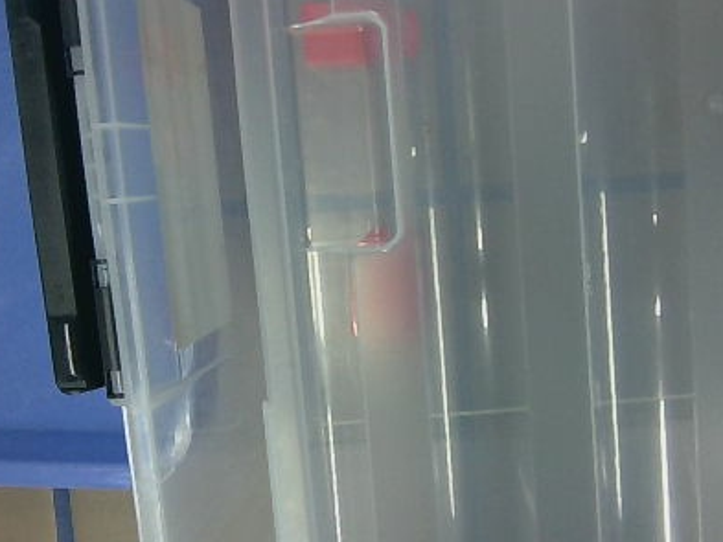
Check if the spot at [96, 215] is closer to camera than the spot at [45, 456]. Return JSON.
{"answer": true}
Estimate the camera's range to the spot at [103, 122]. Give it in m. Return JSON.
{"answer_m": 0.312}
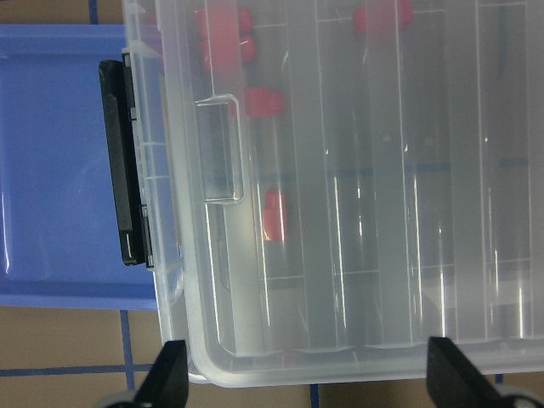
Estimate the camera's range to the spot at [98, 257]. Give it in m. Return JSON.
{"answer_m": 0.498}
